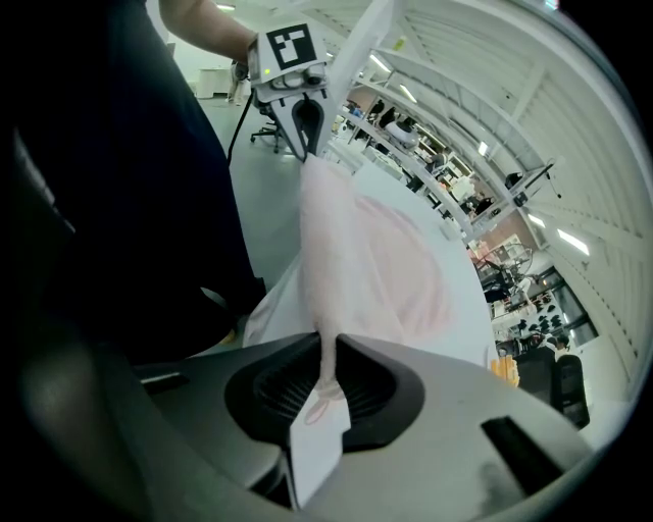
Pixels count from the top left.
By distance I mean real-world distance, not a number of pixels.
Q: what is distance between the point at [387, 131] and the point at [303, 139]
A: That's roughly 1551 mm.
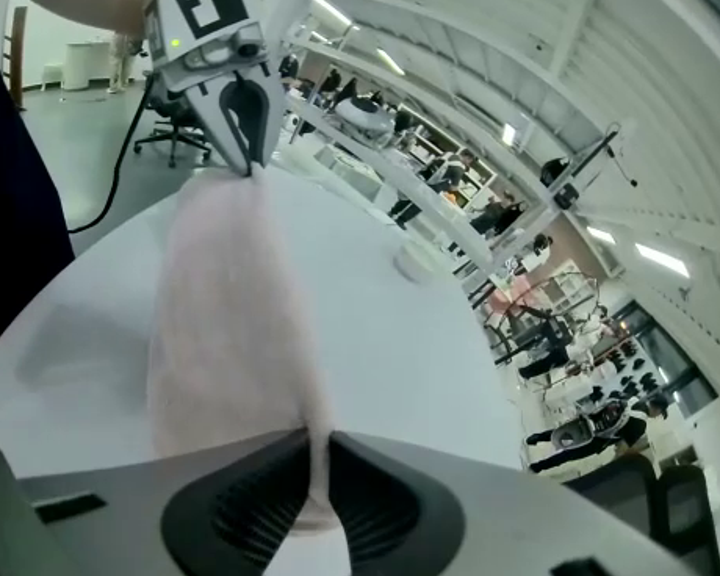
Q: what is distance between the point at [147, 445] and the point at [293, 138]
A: That's roughly 2603 mm.
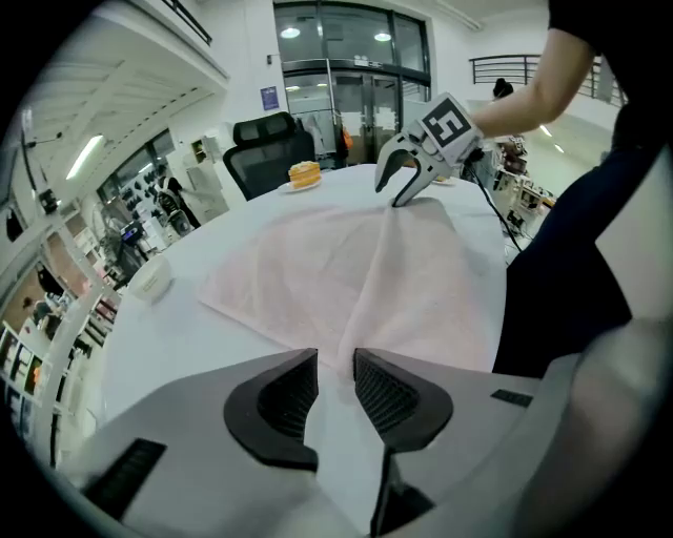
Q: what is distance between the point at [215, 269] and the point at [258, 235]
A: That's roughly 103 mm.
